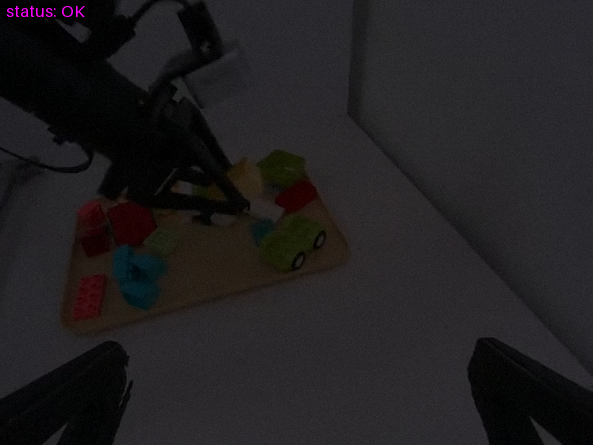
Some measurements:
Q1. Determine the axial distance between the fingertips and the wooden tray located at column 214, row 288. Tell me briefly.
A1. Estimated 12.7in.

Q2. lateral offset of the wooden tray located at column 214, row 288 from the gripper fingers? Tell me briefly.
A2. Roughly 4.4in left.

